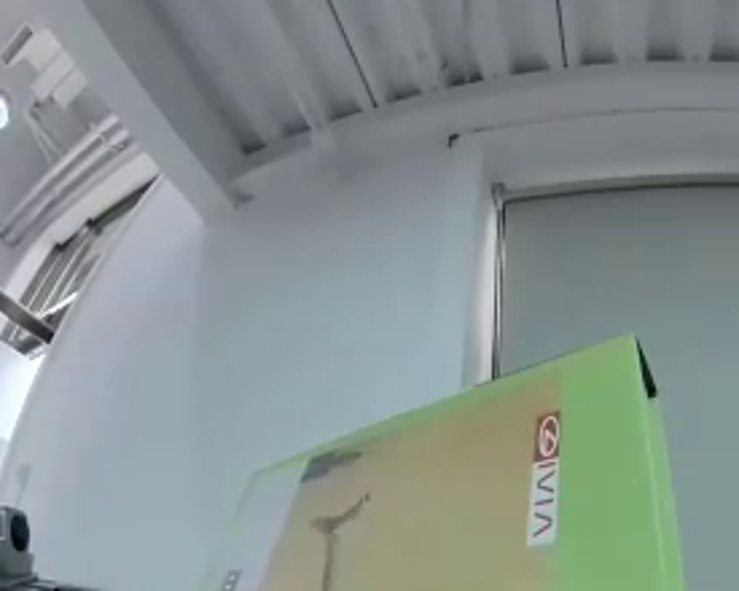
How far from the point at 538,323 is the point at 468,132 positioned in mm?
774

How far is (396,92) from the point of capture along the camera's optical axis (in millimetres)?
1603

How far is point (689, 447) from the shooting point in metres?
0.607

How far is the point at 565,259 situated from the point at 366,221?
60.9 centimetres

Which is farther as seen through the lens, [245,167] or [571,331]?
[245,167]

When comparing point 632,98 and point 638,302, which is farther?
point 632,98

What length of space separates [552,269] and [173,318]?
1.283m

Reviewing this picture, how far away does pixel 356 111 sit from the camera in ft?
5.538

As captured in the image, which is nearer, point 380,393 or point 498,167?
point 380,393

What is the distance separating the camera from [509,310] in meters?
1.057

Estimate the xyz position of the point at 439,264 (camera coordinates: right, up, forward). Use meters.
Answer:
(0.171, 0.081, 1.055)

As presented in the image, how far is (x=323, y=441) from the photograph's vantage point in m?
0.870

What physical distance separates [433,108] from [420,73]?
0.571ft

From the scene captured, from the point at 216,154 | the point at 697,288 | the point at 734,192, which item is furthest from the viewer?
the point at 216,154

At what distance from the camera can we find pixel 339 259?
4.150 feet

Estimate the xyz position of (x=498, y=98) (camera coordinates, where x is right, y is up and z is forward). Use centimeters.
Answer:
(37.5, 67.1, 133.0)

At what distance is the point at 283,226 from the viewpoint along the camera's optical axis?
155.4 centimetres

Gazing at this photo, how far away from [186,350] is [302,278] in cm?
44.1

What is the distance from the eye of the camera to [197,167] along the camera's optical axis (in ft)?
5.503

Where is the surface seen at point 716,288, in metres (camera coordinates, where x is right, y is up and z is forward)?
(0.866, 0.085, 0.824)

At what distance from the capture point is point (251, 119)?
1785mm

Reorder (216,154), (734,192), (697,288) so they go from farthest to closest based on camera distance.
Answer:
(216,154)
(734,192)
(697,288)

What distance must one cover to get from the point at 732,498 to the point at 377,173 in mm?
1456
